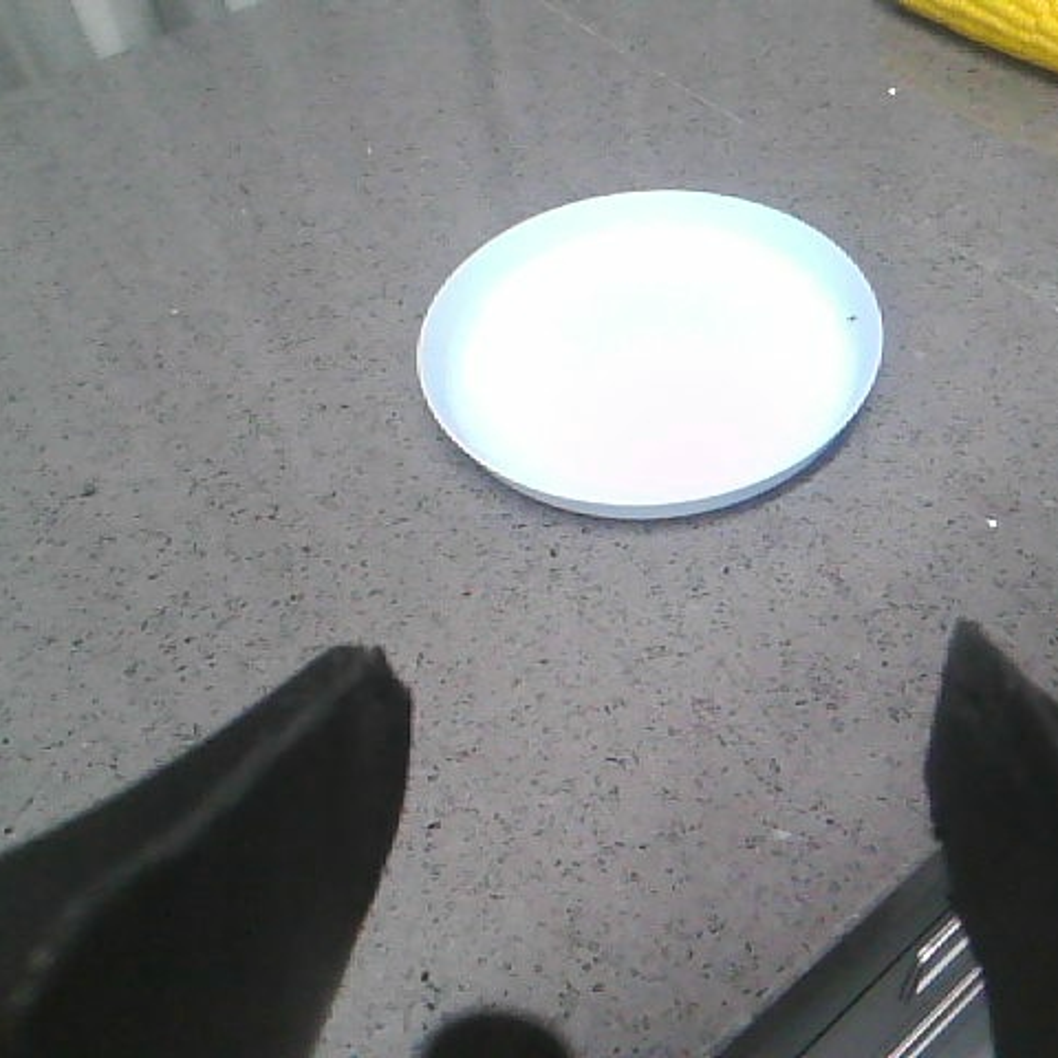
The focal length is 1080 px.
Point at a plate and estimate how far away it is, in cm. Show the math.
Pixel: (646, 353)
Endpoints: (417, 353), (880, 353)
Span in pixels = 880 - 417 = 463 px
Physical span ~ 18.2 cm
Depth = focal length * physical span / span in pixels = 1080 * 18.2 / 463 = 42.5 cm
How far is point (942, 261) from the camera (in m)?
0.48
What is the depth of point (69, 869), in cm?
7.1
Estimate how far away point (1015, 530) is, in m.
0.38
